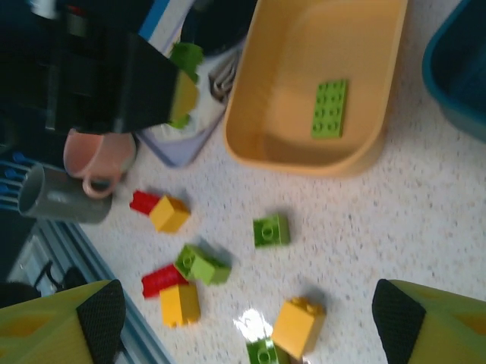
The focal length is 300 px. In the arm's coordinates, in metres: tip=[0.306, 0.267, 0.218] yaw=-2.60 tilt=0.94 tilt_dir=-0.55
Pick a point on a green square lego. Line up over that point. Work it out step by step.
Green square lego: pixel (331, 92)
Where the gripper would land: (375, 291)
Error right in the image ~ -0.013 m
Error up in the image ~ 0.204 m
Image right, in the arm's axes = (cos(yaw), sin(yaw)) = (cos(-2.60), sin(-2.60)) = (-0.857, -0.516)
Image up, in the arm's axes = (-sin(yaw), cos(yaw)) = (0.516, -0.857)
Move = error right * image right + error up * image up = -0.013 * (-0.857, -0.516) + 0.204 * (0.516, -0.857) = (0.116, -0.168) m
Target = tip + move = (0.306, 0.267) + (0.116, -0.168) = (0.422, 0.099) m
Distance to move = sqrt(0.116**2 + (-0.168)**2) = 0.204 m
Already lined up (within 0.02 m)? 0.204 >= 0.02, so no
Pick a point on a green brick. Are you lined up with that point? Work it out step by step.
Green brick: pixel (263, 352)
Where the gripper would land: (375, 291)
Error right in the image ~ -0.103 m
Error up in the image ~ -0.053 m
Image right, in the arm's axes = (cos(yaw), sin(yaw)) = (cos(-2.60), sin(-2.60)) = (-0.857, -0.516)
Image up, in the arm's axes = (-sin(yaw), cos(yaw)) = (0.516, -0.857)
Move = error right * image right + error up * image up = -0.103 * (-0.857, -0.516) + (-0.053) * (0.516, -0.857) = (0.061, 0.099) m
Target = tip + move = (0.306, 0.267) + (0.061, 0.099) = (0.367, 0.366) m
Distance to move = sqrt(0.061**2 + 0.099**2) = 0.116 m
Lined up (within 0.02 m)? 0.116 >= 0.02, so no
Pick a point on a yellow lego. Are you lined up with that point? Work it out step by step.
Yellow lego: pixel (301, 318)
Where the gripper would land: (375, 291)
Error right in the image ~ -0.058 m
Error up in the image ~ -0.022 m
Image right, in the arm's axes = (cos(yaw), sin(yaw)) = (cos(-2.60), sin(-2.60)) = (-0.857, -0.516)
Image up, in the arm's axes = (-sin(yaw), cos(yaw)) = (0.516, -0.857)
Move = error right * image right + error up * image up = -0.058 * (-0.857, -0.516) + (-0.022) * (0.516, -0.857) = (0.038, 0.049) m
Target = tip + move = (0.306, 0.267) + (0.038, 0.049) = (0.344, 0.316) m
Distance to move = sqrt(0.038**2 + 0.049**2) = 0.062 m
Lined up (within 0.02 m)? 0.062 >= 0.02, so no
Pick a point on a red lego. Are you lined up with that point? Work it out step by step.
Red lego: pixel (165, 277)
Where the gripper would land: (375, 291)
Error right in the image ~ -0.242 m
Error up in the image ~ 0.018 m
Image right, in the arm's axes = (cos(yaw), sin(yaw)) = (cos(-2.60), sin(-2.60)) = (-0.857, -0.516)
Image up, in the arm's axes = (-sin(yaw), cos(yaw)) = (0.516, -0.857)
Move = error right * image right + error up * image up = -0.242 * (-0.857, -0.516) + 0.018 * (0.516, -0.857) = (0.217, 0.109) m
Target = tip + move = (0.306, 0.267) + (0.217, 0.109) = (0.523, 0.376) m
Distance to move = sqrt(0.217**2 + 0.109**2) = 0.243 m
Lined up (within 0.02 m)? 0.243 >= 0.02, so no
